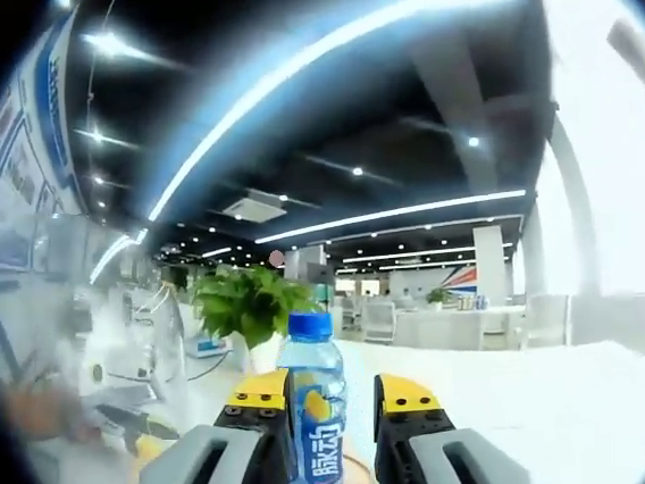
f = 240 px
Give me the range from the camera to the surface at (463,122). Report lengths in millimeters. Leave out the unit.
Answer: 2188
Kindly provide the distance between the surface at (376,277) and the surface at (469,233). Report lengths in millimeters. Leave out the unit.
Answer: 2414
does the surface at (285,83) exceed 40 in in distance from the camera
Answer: yes
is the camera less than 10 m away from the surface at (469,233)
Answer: yes
